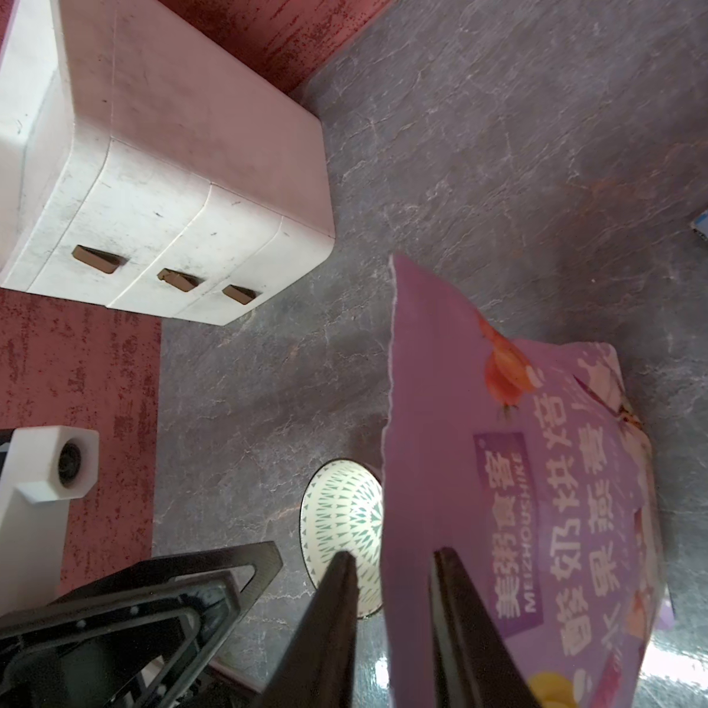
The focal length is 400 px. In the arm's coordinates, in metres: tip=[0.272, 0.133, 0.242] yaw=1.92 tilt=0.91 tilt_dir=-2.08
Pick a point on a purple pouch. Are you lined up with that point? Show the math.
Purple pouch: pixel (519, 480)
Where the gripper would land if lowered vertically: (396, 571)
Error right in the image ≈ 0.008 m
Error up in the image ≈ 0.015 m
Image right, in the arm's axes = (cos(yaw), sin(yaw)) = (cos(1.92), sin(1.92)) = (-0.342, 0.940)
Image up, in the arm's axes = (-sin(yaw), cos(yaw)) = (-0.940, -0.342)
Move = error right · image right + error up · image up = 0.008 · (-0.342, 0.940) + 0.015 · (-0.940, -0.342) = (-0.017, 0.002) m
Goal = tip + move = (0.272, 0.133) + (-0.017, 0.002) = (0.255, 0.135) m
Distance to move = √((-0.017)² + 0.002²) = 0.017 m
Lined up (within 0.02 m)? 0.017 < 0.02, so yes
